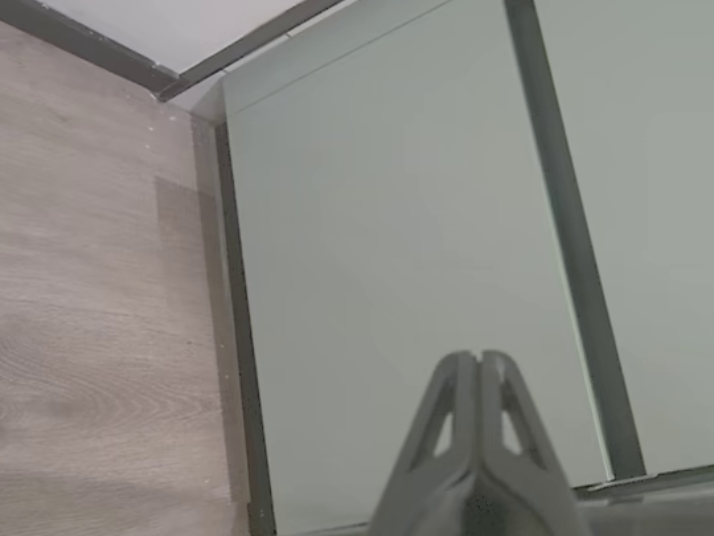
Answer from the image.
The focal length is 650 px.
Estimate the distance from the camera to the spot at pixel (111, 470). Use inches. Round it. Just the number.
28

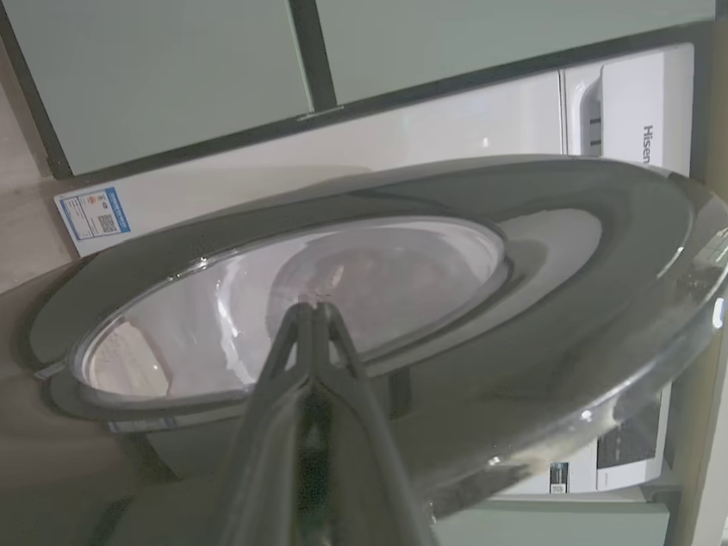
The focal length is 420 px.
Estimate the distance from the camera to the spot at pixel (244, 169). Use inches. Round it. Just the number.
20

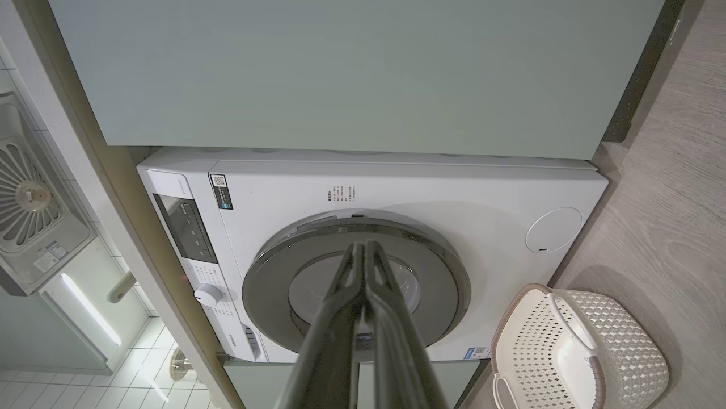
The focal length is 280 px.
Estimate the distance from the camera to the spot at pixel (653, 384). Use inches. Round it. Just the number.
14

